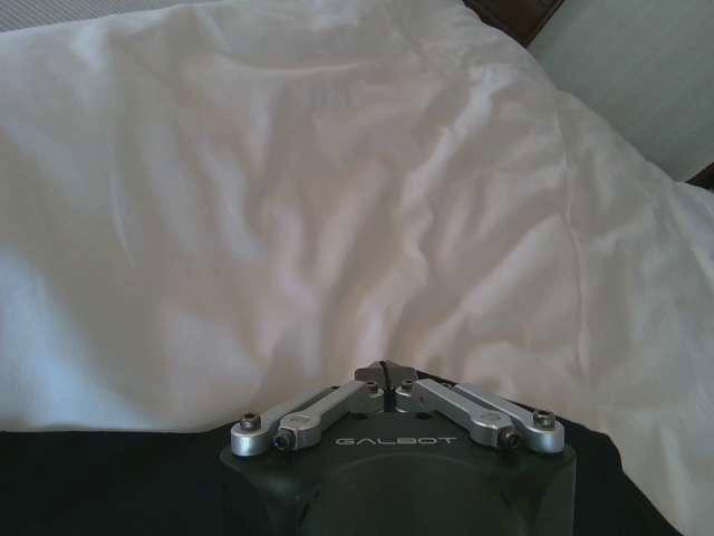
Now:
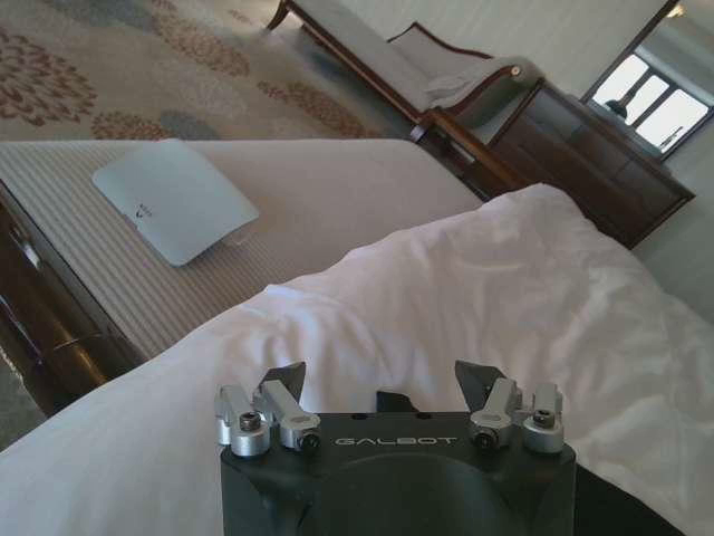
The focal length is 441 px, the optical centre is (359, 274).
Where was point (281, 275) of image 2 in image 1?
out of view
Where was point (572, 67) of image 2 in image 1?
out of view
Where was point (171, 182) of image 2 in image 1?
out of view
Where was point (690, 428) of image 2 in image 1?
[588, 250]
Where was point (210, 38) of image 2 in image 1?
out of view
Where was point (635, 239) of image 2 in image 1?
[528, 36]
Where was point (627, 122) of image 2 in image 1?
out of view
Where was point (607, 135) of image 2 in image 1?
out of view
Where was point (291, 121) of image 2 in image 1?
out of view
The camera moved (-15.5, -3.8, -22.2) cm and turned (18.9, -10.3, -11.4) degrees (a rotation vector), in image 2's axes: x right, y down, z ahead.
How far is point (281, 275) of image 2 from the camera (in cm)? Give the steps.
Match in image 1: out of view, so can't triangulate
Depth by eye ~ 69.2 cm
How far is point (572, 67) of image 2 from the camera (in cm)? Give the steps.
Match in image 1: out of view, so can't triangulate
Depth by eye ~ 301.4 cm
